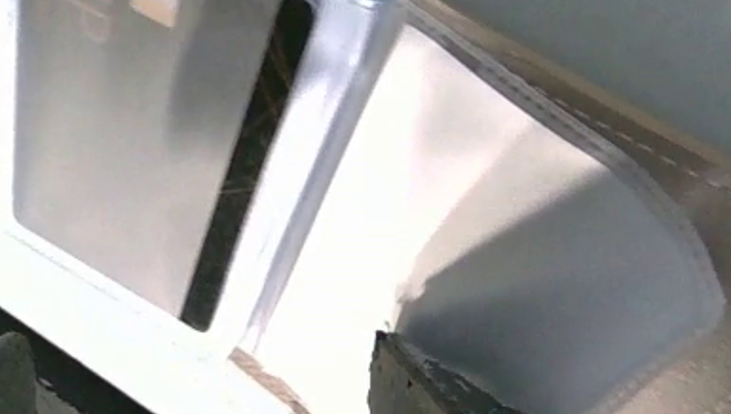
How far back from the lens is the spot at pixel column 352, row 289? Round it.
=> 6 inches
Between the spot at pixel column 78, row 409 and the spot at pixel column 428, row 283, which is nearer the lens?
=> the spot at pixel column 428, row 283
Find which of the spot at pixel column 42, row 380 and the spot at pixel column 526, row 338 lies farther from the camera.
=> the spot at pixel column 42, row 380
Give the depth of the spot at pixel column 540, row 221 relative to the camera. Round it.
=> 5 inches
